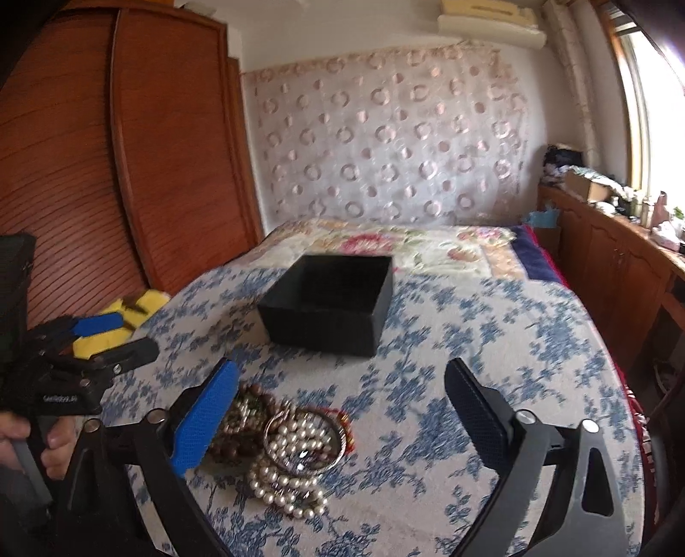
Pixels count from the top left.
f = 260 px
| closer to camera (the wooden wardrobe at 129,172 vs the spot at 418,242) | wooden wardrobe at 129,172 |
